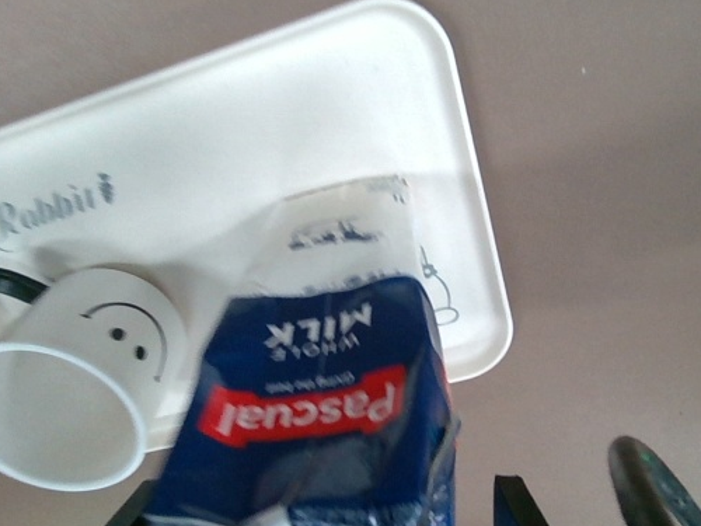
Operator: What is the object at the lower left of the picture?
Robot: It is a white mug with a simple face drawn on it.
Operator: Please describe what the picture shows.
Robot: The picture shows a blue and white carton of Pascual whole milk, seen upside down, above a white tray beside a white mug with a face on it, all over a plain brownish-grey surface.
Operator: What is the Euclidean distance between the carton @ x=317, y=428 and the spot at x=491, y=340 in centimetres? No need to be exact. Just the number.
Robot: 22
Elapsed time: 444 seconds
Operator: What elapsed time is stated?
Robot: 444 seconds
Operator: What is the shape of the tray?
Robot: The tray is rectangular with rounded corners.
